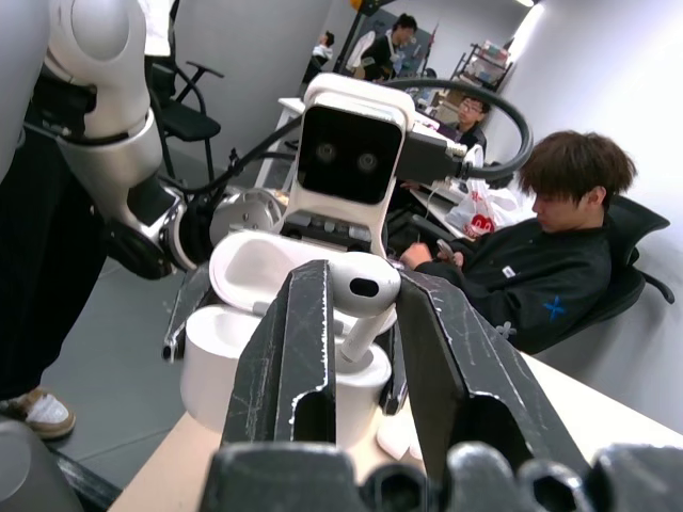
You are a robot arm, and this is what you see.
closest to cam between the spot at [361, 285] and the point at [520, 284]?

spot at [361, 285]

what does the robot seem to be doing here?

it seems to be handling a small white object with its gripper, just above some white containers.

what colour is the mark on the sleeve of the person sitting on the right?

the mark on the sleeve is blue.

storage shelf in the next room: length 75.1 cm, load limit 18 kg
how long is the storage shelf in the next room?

75.1 cm

Of the point at [466, 463] and the point at [408, 294], which sits deeper in the scene?

point at [408, 294]

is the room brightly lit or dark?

brightly lit

